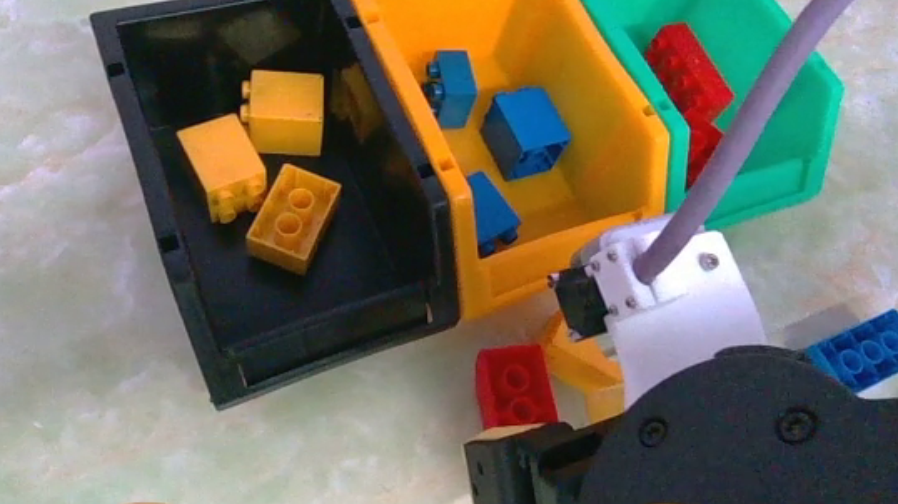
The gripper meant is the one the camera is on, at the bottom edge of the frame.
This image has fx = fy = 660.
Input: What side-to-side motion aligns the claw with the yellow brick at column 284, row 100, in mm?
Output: Left: 66 mm.
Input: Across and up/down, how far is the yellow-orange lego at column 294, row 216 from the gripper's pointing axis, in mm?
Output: Left: 57 mm / down: 55 mm.
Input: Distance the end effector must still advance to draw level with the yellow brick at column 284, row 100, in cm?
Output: About 28.0 cm.
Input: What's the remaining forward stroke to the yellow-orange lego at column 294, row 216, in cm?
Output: About 23.7 cm.
